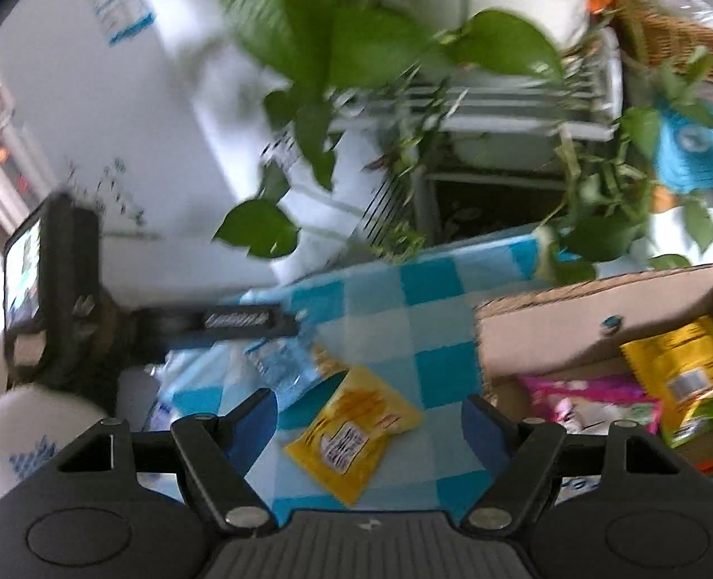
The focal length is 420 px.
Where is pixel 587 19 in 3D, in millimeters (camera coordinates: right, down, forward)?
(182, -216, 246)

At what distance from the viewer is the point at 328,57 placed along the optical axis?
0.597 feet

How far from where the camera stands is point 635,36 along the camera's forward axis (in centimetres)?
26.8

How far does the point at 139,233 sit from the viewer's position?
475 mm

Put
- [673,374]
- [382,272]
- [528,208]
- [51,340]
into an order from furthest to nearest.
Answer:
[528,208] → [382,272] → [673,374] → [51,340]

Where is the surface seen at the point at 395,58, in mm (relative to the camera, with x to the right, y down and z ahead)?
(20, -122, 198)

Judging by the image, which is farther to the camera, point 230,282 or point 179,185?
point 230,282

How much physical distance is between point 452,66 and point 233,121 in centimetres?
19.5

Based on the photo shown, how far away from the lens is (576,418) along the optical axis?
0.637 ft

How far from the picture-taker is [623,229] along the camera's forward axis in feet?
0.85

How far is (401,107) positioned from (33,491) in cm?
28.3

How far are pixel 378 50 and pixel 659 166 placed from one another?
256mm

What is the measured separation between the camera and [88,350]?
0.15 meters

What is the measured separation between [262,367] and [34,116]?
0.43m

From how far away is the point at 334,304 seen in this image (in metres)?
0.40

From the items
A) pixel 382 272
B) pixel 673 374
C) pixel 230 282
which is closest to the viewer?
pixel 673 374

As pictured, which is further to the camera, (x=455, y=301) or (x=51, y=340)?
(x=455, y=301)

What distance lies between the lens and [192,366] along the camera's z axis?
1.239ft

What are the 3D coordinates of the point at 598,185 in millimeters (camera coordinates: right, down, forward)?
(188, -81, 282)

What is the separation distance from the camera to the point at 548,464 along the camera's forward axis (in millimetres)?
68

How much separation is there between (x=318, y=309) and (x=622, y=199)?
0.29m

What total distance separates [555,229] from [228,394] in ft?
0.98

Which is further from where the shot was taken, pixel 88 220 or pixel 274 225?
pixel 274 225
